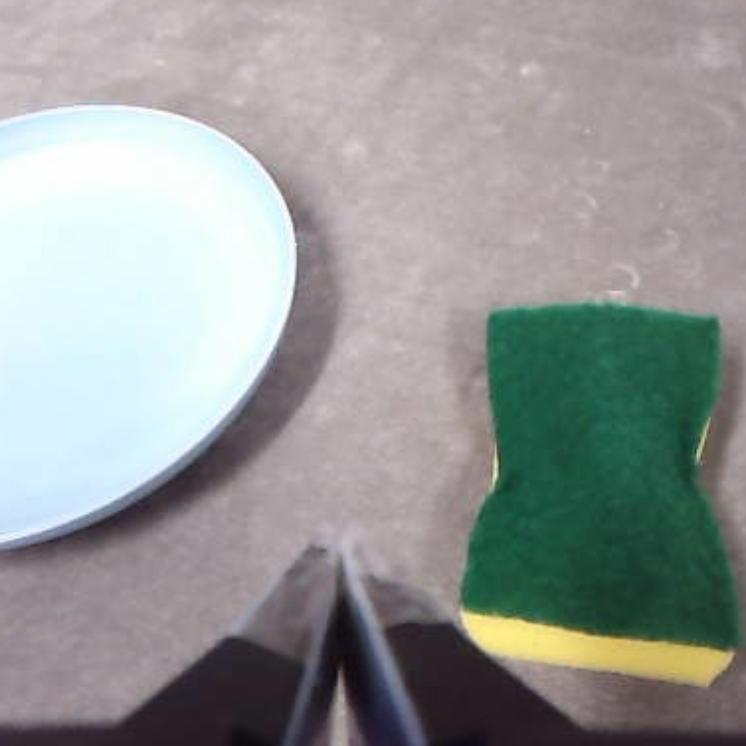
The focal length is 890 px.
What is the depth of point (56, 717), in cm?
25.8
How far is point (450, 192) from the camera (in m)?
0.35
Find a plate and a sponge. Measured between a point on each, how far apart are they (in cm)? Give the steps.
Plate: pixel (34, 321), depth ≈ 33.3 cm
Sponge: pixel (596, 559), depth ≈ 22.8 cm
Gap in the image plane ≈ 19.2 cm
Depth gap = 33.3 − 22.8 = 10.5 cm
Total distance = √(gap in the image plane² + depth gap²) = √(19.2² + 10.5²) = 21.9 cm
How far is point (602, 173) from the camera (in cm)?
34.4
